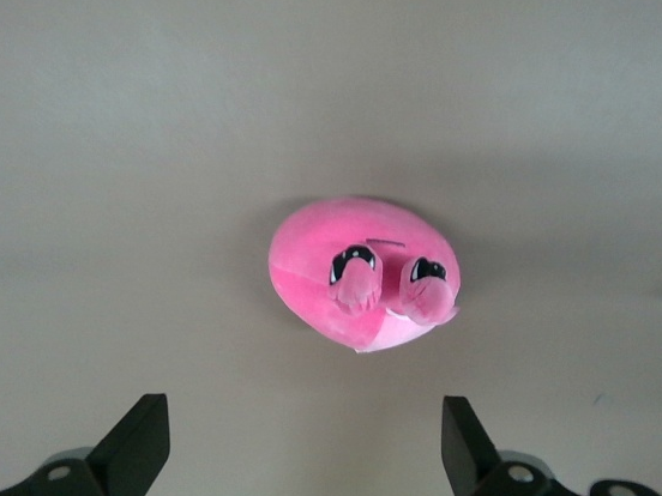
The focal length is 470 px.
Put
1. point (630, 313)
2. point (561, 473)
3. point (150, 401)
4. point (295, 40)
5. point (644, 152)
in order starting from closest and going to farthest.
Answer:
point (150, 401)
point (295, 40)
point (644, 152)
point (630, 313)
point (561, 473)

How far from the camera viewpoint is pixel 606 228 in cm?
54.0

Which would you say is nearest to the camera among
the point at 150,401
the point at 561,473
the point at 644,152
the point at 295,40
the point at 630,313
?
the point at 150,401

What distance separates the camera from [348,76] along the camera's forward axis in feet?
1.600

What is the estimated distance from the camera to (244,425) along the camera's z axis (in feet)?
1.952

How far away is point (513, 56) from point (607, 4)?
10.7 cm

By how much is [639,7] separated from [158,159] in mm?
533

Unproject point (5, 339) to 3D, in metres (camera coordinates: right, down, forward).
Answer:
(-0.390, 0.110, 0.554)

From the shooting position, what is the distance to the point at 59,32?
0.469 metres

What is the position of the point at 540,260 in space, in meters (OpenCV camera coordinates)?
(0.248, 0.015, 0.548)

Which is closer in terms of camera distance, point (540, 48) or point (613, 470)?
point (540, 48)

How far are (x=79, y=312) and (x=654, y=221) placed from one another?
27.02 inches

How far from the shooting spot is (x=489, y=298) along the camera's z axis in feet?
1.834

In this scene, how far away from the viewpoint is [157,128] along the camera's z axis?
0.496 m

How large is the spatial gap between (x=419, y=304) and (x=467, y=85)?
26.6 cm

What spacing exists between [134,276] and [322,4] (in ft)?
1.187

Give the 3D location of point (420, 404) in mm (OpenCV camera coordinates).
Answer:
(115, 201, 595)

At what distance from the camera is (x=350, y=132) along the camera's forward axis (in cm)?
50.3

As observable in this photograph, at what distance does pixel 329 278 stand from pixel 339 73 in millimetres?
227

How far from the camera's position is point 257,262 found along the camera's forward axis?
0.539m

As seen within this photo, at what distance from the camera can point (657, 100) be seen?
0.504 metres

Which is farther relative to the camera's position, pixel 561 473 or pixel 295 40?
pixel 561 473

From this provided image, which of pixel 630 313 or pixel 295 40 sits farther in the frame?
pixel 630 313
